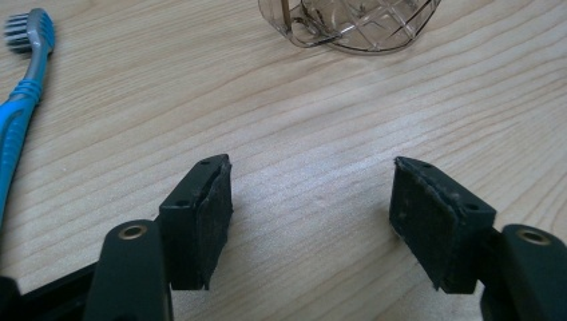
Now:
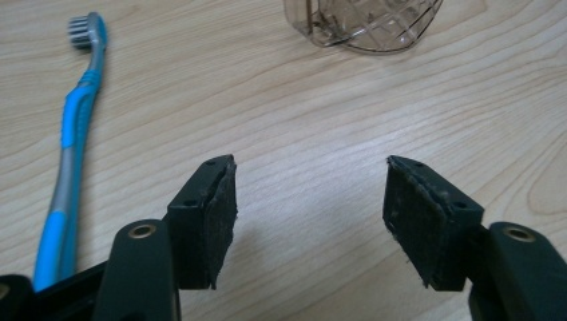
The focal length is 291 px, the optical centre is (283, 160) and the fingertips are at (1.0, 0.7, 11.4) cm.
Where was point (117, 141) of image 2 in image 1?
[57, 166]
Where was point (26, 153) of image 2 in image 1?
out of view
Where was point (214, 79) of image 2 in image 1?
[178, 87]
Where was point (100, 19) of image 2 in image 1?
[47, 17]
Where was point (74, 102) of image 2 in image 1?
[2, 119]
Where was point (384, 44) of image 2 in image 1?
[377, 43]
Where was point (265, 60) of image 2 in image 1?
[239, 64]
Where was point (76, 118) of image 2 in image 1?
[3, 140]
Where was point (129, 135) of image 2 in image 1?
[71, 159]
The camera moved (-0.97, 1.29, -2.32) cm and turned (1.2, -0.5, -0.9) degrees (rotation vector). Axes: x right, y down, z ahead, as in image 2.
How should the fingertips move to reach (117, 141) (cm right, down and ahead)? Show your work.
Same point in image 1: (57, 166)
Lens distortion: small
Without the rotation = (57, 166) rotated by (-1.2, 0.5, 0.9) degrees = (61, 169)
Parallax in x = 61 - 117 = -56 px
Pixels from centre = 61 - 283 = -222 px
Depth = (focal length × move right - pixels from centre × move ahead) / parallax = (291 × (-0.97) - (-222) × (-2.32)) / (-56) = (-282.27 - 515.04) / (-56) = -797.31 / (-56) = 14.2 cm
Right of the camera = (x - centre x) × depth / focal length = (117 - 283) × 14.2 / 291 = -8.1 cm
Down from the camera = (y - centre y) × depth / focal length = (141 - 160) × 14.2 / 291 = -0.9 cm
From the fingertips = (right, down, depth) - fingertips = (-8.1, -0.9, 14.2) - (1.0, 0.7, 11.4) = (-9.1, -1.6, 2.8) cm
Between the fingers? no
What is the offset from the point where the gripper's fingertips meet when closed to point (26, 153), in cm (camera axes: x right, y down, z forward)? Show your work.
Same point in image 1: out of view, so can't triangulate
Estimated depth ≈ 13.5 cm
Right of the camera ≈ -12.1 cm
Down from the camera ≈ -0.4 cm
From the fingertips = (right, down, depth) - fingertips = (-12.1, -0.4, 13.5) - (1.0, 0.7, 11.4) = (-13.1, -1.1, 2.1) cm
Between the fingers? no
